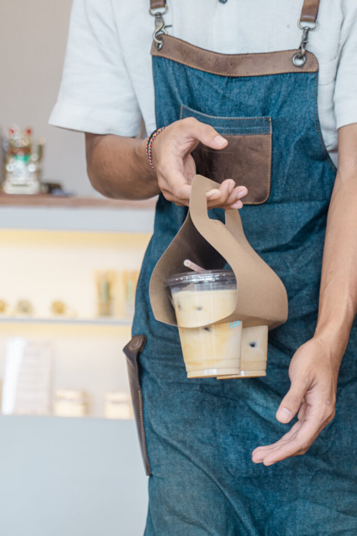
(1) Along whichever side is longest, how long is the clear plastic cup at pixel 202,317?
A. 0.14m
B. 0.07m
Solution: A.
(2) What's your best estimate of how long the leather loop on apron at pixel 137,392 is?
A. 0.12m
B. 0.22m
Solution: B.
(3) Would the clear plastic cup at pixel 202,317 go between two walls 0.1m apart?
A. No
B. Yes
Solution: B.
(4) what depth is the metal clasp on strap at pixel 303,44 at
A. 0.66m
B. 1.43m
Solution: B.
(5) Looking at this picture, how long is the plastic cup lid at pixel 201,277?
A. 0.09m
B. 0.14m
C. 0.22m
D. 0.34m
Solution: A.
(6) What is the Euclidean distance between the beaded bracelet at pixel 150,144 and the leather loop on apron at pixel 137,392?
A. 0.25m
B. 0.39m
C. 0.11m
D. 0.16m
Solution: B.
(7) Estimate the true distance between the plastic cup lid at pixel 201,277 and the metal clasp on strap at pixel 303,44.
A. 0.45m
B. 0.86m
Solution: A.
